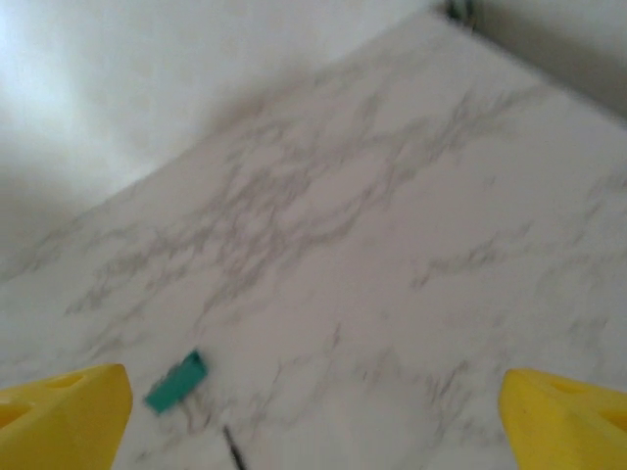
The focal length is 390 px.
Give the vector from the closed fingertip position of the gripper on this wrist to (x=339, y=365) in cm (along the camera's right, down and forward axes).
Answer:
(1.8, 5.6, 18.5)

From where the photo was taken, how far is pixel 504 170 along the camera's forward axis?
1.035 feet

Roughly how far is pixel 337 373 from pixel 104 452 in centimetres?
20.6

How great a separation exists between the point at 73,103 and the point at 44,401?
0.47 metres

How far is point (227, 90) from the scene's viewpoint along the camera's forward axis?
0.49m

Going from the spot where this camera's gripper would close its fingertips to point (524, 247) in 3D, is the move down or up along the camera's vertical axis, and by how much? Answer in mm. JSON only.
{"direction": "up", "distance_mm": 30}

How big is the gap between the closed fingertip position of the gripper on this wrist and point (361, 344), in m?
0.20

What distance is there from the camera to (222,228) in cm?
41.1

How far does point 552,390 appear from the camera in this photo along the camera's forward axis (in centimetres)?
7.7

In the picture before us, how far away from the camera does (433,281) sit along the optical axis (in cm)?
28.6

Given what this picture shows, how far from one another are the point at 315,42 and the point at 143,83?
0.22 m

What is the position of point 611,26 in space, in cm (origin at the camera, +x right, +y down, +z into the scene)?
(26.1, -18.5, 33.6)

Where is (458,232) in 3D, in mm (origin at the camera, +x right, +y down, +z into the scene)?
(113, -4, 300)

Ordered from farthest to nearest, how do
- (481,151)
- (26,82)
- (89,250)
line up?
(89,250)
(26,82)
(481,151)

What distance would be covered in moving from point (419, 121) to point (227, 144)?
0.25m

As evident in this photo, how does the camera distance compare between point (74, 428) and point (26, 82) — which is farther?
point (26, 82)

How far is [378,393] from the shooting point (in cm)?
25.7

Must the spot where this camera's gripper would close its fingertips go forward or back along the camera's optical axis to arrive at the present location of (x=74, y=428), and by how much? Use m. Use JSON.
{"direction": "back", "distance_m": 0.019}

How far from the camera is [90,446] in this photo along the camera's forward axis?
80 mm

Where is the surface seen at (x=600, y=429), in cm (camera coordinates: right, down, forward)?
(4.8, 3.2, 6.4)

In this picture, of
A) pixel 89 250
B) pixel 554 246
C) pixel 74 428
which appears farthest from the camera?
pixel 89 250

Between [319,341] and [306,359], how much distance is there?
17 millimetres

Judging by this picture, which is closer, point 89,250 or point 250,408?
point 250,408

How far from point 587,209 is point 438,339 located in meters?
0.14

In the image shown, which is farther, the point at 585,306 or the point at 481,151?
the point at 481,151

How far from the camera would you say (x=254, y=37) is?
1.495 feet

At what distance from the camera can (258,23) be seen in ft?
1.46
